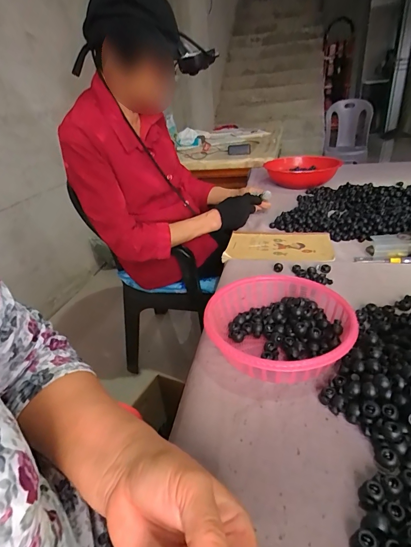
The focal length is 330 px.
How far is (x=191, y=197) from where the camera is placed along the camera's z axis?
1019 mm

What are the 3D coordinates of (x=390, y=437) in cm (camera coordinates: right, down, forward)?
(15.8, 14.0, 27.8)

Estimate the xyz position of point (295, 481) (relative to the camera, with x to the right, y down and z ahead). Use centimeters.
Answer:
(7.5, 17.2, 26.9)

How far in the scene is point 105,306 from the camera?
1.613 metres

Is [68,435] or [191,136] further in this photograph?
[191,136]

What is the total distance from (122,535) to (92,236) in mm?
1677

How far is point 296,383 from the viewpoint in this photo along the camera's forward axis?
0.350m

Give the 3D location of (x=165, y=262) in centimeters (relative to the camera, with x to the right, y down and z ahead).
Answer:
(-11.5, -3.2, 92.5)

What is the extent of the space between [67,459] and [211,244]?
0.710m

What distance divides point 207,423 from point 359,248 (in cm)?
51.5

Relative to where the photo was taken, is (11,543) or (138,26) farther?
(138,26)

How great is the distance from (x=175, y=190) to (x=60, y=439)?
711 millimetres

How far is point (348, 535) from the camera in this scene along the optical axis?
235 millimetres

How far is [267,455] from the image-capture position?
0.951ft

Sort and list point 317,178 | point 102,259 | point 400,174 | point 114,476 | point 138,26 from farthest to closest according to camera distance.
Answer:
point 102,259 > point 400,174 > point 317,178 > point 138,26 > point 114,476

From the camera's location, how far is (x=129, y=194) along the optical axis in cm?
78.6

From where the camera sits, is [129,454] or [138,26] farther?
[138,26]

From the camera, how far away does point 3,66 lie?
1266 mm

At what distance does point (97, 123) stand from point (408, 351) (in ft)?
2.324

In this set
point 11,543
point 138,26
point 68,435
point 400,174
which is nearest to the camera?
point 11,543

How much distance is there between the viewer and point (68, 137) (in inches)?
27.08

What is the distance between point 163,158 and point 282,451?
798 millimetres

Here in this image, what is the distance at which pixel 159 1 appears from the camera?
2.145 ft
